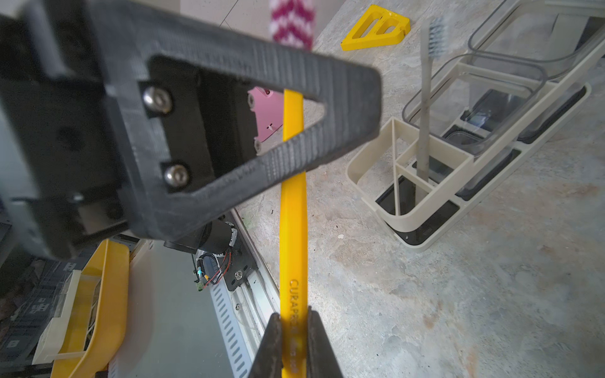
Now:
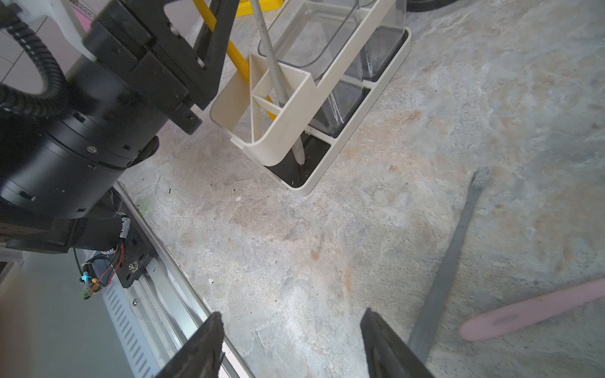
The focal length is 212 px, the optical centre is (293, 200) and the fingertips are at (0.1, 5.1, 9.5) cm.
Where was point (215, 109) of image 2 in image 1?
[351, 166]
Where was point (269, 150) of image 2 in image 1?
[409, 222]
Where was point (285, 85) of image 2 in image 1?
[428, 154]
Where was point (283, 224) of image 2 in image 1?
[390, 276]
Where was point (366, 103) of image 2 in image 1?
[514, 166]
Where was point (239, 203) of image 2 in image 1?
[342, 241]
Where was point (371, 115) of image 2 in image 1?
[517, 179]
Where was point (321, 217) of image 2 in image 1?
[439, 282]
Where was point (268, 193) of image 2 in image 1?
[375, 239]
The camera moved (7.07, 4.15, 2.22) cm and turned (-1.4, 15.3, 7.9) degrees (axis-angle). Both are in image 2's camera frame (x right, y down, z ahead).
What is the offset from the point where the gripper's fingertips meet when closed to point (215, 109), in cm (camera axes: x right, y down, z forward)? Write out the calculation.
Same point in image 1: (351, 166)
Lens distortion: small
Corrected for the turn = (351, 166) rotated by (1.4, -15.3, -7.9) degrees = (288, 158)
Disparity in x = 288 - 215 = 73 px
Pixels from centre = 288 - 293 = -5 px
Depth = (focal length * move right - pixels from centre * move ahead) / disparity = (212 * 7.07 - (-5) * 2.22) / 73 = (1498.84 - (-11.1)) / 73 = 1509.94 / 73 = 20.7 cm
Right of the camera: about -7.5 cm
Down from the camera: about -8.3 cm
Offset = (right, down, depth) - fingertips = (-7.5, -8.3, 20.7) - (0.1, 5.1, 9.5) = (-7.6, -13.4, 11.2) cm
If I closed now, would that point be between the fingertips? no
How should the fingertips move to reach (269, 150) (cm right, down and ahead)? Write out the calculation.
Same point in image 1: (409, 222)
Lens distortion: small
Corrected for the turn = (409, 222) rotated by (1.4, -15.3, -7.9) degrees = (345, 204)
Disparity in x = 345 - 269 = 76 px
Pixels from centre = 345 - 293 = 52 px
Depth = (focal length * move right - pixels from centre * move ahead) / disparity = (212 * 7.07 - 52 * 2.22) / 76 = (1498.84 - 115.44) / 76 = 1383.4 / 76 = 18.2 cm
Right of the camera: about -2.0 cm
Down from the camera: about -4.0 cm
Offset = (right, down, depth) - fingertips = (-2.0, -4.0, 18.2) - (0.1, 5.1, 9.5) = (-2.1, -9.1, 8.7) cm
If I closed now, would that point be between the fingertips? no
